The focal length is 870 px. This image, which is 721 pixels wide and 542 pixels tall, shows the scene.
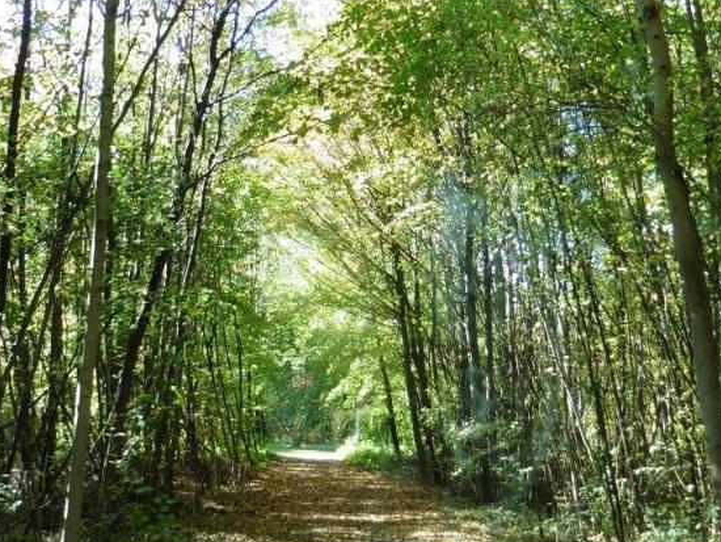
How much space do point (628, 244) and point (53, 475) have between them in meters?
7.58

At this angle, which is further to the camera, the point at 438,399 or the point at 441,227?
the point at 438,399

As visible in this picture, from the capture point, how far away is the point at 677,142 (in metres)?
6.71

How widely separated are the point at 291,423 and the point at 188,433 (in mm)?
34103

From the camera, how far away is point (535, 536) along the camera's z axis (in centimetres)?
1302

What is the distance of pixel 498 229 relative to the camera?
13356 millimetres

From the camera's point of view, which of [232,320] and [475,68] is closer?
[475,68]

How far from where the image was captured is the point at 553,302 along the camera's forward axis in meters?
11.5

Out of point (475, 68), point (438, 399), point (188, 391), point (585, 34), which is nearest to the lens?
point (585, 34)

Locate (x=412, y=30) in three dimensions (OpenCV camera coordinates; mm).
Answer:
(673, -2995, 11292)

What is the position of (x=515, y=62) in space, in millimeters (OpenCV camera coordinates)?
(1646, -2168, 9325)

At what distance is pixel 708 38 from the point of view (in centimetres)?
807

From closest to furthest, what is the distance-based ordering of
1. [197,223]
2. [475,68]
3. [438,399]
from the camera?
[475,68] < [197,223] < [438,399]

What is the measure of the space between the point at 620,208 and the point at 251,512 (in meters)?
10.5

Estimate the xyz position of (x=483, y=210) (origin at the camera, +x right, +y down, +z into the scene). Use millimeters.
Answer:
(2012, -957, 14256)

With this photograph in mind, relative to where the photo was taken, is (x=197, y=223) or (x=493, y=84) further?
(x=197, y=223)

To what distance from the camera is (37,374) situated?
11914 mm

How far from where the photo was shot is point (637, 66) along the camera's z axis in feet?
24.2

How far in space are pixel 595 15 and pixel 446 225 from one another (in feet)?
28.3

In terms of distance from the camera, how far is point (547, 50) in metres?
8.60

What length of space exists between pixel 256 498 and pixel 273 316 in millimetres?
4622

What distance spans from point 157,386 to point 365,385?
18.3 m

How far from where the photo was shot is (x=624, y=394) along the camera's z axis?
10.5 meters
